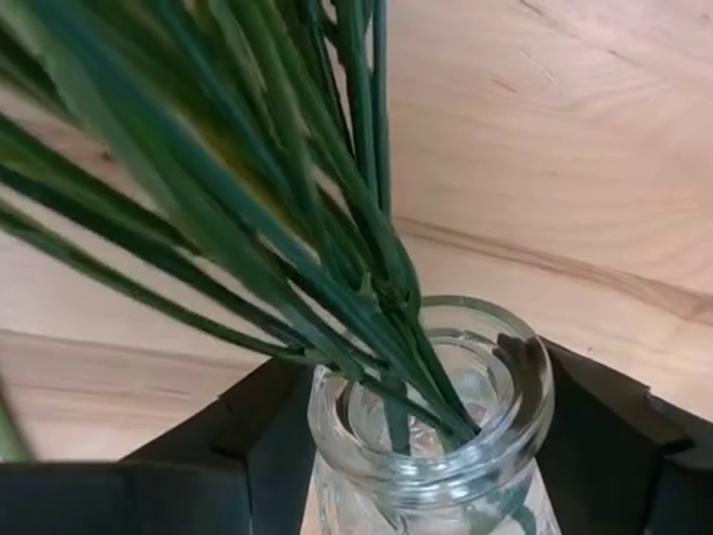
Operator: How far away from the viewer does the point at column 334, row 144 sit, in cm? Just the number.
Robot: 9.7
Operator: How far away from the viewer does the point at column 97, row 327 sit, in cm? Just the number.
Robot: 11.3
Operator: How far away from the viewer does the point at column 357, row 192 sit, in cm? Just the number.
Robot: 10.1
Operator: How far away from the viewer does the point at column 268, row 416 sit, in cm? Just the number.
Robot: 6.6
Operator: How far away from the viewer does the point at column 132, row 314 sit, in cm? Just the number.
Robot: 11.2
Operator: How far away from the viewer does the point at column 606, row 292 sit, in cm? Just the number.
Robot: 13.3
